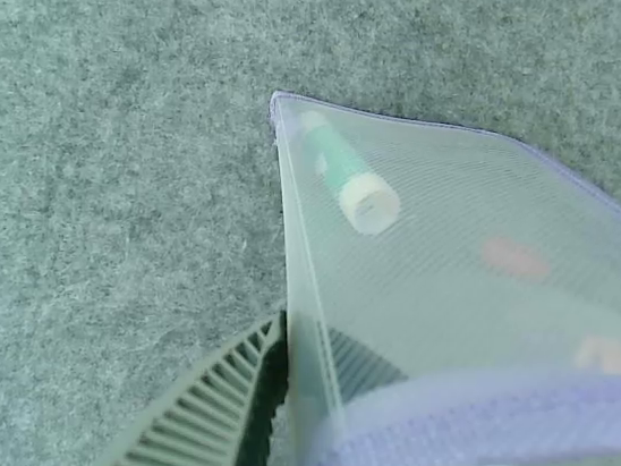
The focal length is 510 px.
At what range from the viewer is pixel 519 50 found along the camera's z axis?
0.25 meters

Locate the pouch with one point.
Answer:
(477, 281)

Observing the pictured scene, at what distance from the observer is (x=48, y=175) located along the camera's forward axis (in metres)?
0.21

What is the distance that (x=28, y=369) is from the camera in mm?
216

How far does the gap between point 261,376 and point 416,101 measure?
0.17 meters

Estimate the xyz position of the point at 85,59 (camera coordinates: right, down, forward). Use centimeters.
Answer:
(-9.0, -6.9, 21.1)

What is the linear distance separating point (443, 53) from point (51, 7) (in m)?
0.17

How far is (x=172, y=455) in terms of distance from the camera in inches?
3.29

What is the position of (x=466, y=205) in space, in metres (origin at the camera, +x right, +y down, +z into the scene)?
(0.063, -0.011, 0.209)

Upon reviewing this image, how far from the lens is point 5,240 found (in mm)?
214

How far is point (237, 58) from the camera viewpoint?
0.22 m

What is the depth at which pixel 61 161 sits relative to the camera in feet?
0.70

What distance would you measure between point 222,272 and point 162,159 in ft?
0.18

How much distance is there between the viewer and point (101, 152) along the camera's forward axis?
21.6 cm
